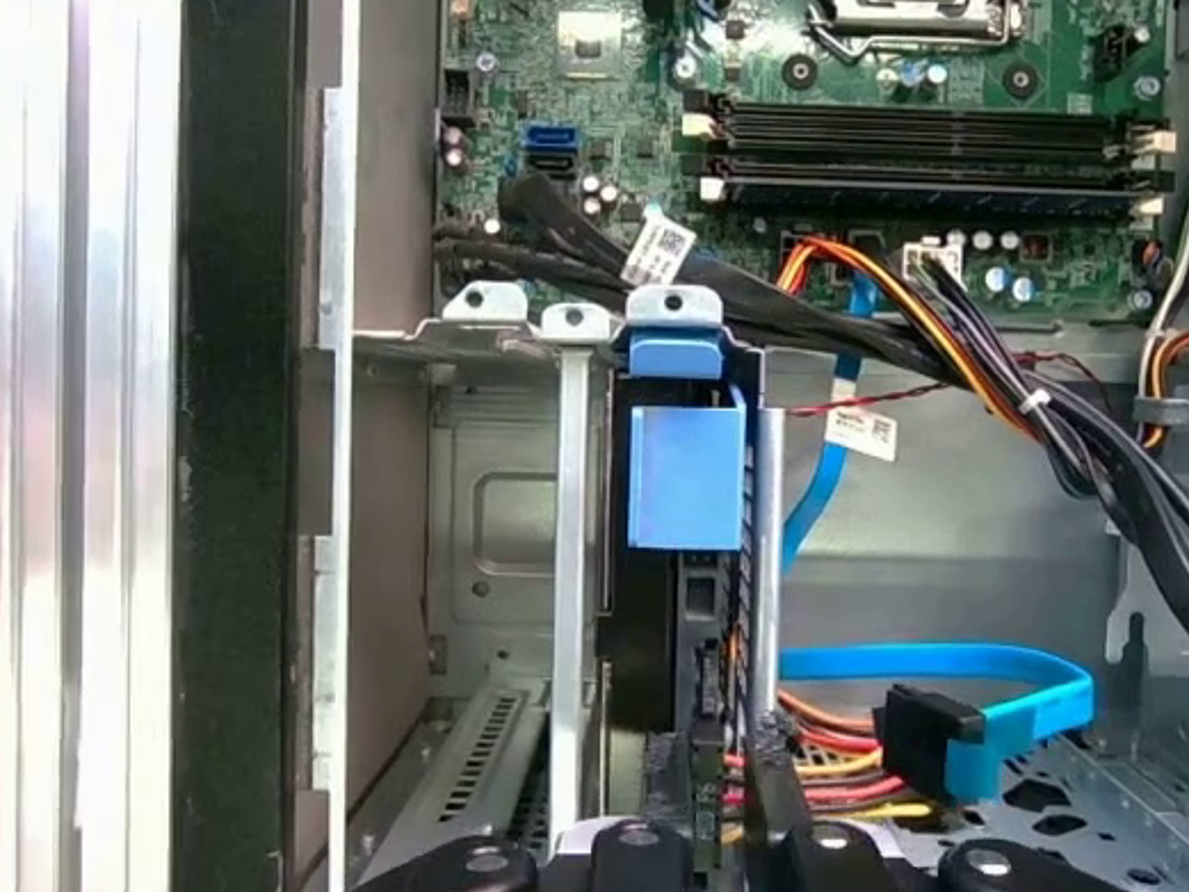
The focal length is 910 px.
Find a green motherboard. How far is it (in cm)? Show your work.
Pixel: (555, 44)
Endpoints: (447, 80), (1161, 93)
Size in the image = √((1161 - 447)² + (93 - 80)²) = 714 px
Real size ≈ 23.9 cm
Distance = focal length · real size / size in the image = 910 · 23.9 / 714 = 30.5 cm
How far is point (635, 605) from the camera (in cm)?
17.0
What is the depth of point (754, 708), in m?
0.175
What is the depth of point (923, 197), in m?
0.279
